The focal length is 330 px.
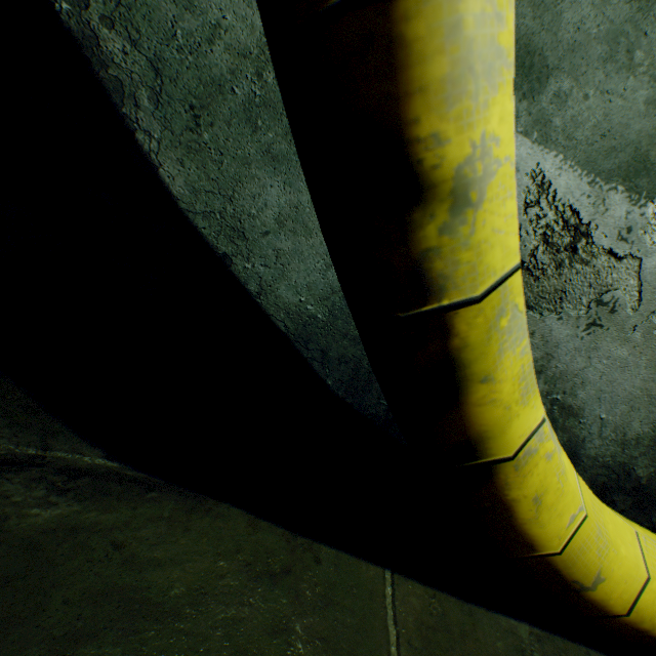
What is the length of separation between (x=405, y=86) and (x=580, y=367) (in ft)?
5.64

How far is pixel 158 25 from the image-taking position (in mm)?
1034

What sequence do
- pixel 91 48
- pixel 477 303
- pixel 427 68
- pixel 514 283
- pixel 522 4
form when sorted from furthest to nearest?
pixel 522 4 → pixel 91 48 → pixel 514 283 → pixel 477 303 → pixel 427 68

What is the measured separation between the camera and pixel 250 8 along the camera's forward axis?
1134 mm

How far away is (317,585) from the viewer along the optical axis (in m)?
1.06

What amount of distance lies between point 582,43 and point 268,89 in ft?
4.93

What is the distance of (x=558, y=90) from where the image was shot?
1531 millimetres

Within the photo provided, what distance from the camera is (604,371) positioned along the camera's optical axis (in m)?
1.64

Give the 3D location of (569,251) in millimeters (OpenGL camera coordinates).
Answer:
(1193, 377, -1621)

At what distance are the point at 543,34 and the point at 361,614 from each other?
245cm

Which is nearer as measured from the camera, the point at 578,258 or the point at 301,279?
the point at 301,279

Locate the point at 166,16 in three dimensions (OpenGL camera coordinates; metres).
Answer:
(-0.51, 0.99, -1.04)

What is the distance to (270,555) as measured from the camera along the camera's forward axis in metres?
1.07

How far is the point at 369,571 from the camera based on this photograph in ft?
3.84

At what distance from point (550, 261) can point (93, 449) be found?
2.07 meters

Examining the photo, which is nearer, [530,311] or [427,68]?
[427,68]

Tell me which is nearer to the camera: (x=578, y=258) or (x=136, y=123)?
(x=136, y=123)

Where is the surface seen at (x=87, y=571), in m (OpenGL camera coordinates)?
(-0.60, -0.61, -0.82)

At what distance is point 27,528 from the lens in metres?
0.83

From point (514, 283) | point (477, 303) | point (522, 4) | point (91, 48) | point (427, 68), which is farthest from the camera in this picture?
point (522, 4)

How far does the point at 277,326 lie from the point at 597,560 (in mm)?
1350

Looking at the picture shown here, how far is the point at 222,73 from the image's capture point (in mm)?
1135

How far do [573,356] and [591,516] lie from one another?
82 cm
